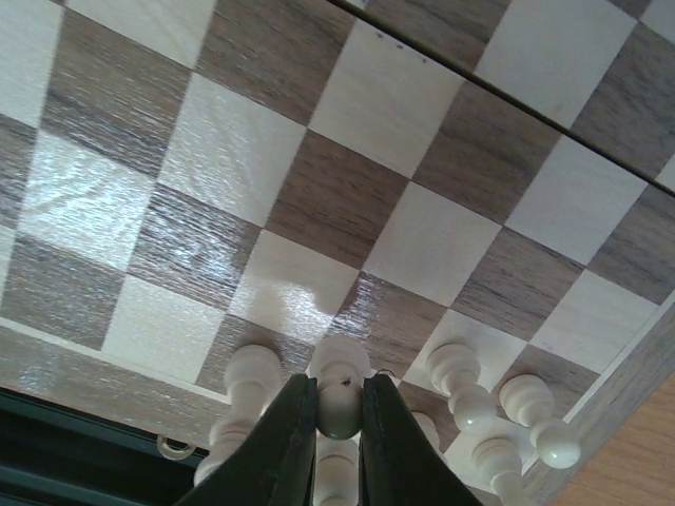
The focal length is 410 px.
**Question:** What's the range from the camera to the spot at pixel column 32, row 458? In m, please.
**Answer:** 0.184

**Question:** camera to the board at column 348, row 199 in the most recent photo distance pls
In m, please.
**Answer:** 0.113

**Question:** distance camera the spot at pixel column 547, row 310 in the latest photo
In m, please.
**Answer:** 0.128

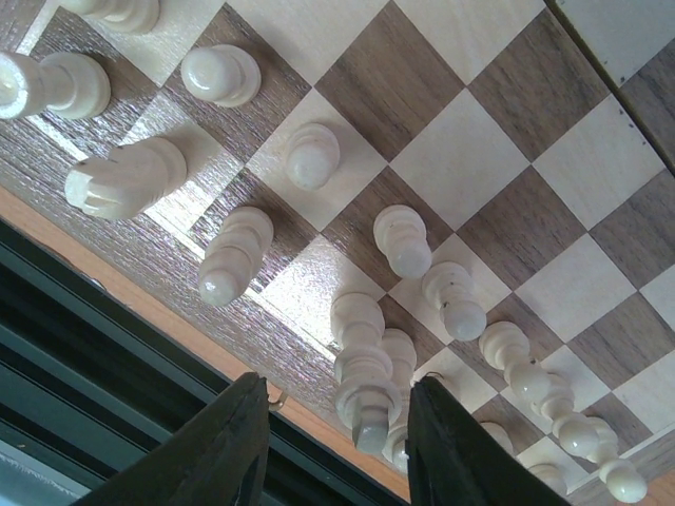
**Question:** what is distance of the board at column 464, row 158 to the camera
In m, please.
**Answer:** 0.122

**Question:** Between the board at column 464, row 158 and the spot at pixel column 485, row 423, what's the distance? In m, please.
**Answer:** 0.103

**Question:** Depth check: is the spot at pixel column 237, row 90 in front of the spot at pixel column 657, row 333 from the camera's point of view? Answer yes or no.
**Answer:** Yes.

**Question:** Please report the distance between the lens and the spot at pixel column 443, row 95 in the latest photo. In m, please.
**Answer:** 0.115

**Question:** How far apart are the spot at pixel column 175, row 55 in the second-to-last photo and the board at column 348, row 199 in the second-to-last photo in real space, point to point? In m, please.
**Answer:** 0.055

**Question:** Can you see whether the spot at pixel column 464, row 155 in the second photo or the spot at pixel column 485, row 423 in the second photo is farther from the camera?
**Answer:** spot at pixel column 485, row 423 in the second photo

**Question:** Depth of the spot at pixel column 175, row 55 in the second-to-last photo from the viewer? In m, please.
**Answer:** 0.098

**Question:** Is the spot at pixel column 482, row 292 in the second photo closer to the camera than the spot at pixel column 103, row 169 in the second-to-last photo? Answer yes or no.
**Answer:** No.

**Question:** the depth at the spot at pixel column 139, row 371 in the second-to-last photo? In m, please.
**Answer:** 0.132

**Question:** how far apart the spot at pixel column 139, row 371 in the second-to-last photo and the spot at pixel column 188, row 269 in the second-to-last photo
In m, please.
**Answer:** 0.041

